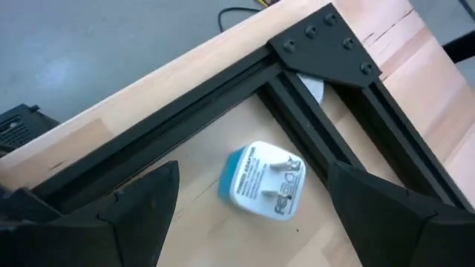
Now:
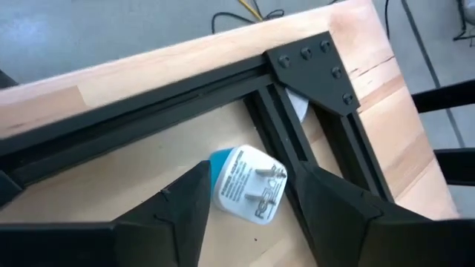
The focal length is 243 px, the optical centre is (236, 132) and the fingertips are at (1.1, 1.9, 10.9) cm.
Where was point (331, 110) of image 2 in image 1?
[349, 84]
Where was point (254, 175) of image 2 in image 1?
[269, 170]
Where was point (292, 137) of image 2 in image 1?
[313, 122]
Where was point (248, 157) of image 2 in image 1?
[260, 153]
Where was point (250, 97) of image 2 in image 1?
[263, 90]
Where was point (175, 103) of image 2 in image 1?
[191, 112]
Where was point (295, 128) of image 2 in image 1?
[315, 112]
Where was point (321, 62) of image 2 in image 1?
[329, 37]
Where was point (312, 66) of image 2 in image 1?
[319, 44]
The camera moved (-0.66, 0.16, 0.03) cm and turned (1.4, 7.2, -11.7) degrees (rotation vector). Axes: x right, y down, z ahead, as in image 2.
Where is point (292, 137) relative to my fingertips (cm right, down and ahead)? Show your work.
Same point in image 1: (313, 122)
Lens distortion: small
With the camera's turn undone = (313, 122) rotated by (-1.4, -7.2, 11.7) degrees = (281, 140)
Disparity in x = 281 - 292 = -11 px
Pixels from centre = 281 - 236 = 45 px
Depth = (focal length * move right - pixels from centre * move ahead) / disparity = (243 * (-0.66) - 45 * 0.03) / (-11) = (-160.38 - 1.35) / (-11) = -161.73 / (-11) = 14.7 cm
Right of the camera = (x - centre x) * depth / focal length = (292 - 236) * 14.7 / 243 = 3.4 cm
Down from the camera = (y - centre y) * depth / focal length = (137 - 132) * 14.7 / 243 = 0.3 cm
Offset = (right, down, depth) - fingertips = (3.4, 0.3, 14.7) - (1.1, 1.9, 10.9) = (2.3, -1.6, 3.8) cm
Between the fingers? no
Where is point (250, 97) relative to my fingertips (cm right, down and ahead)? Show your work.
Same point in image 1: (263, 90)
Lens distortion: small
With the camera's turn undone = (263, 90) rotated by (-1.4, -7.2, 11.7) degrees = (240, 100)
Disparity in x = 240 - 250 = -10 px
Pixels from centre = 240 - 236 = 4 px
Depth = (focal length * move right - pixels from centre * move ahead) / disparity = (243 * (-0.66) - 4 * 0.03) / (-10) = (-160.38 - 0.12) / (-10) = -160.5 / (-10) = 16.1 cm
Right of the camera = (x - centre x) * depth / focal length = (250 - 236) * 16.1 / 243 = 0.9 cm
Down from the camera = (y - centre y) * depth / focal length = (97 - 132) * 16.1 / 243 = -2.3 cm
Offset = (right, down, depth) - fingertips = (0.9, -2.3, 16.1) - (1.1, 1.9, 10.9) = (-0.2, -4.2, 5.2) cm
Between the fingers? no
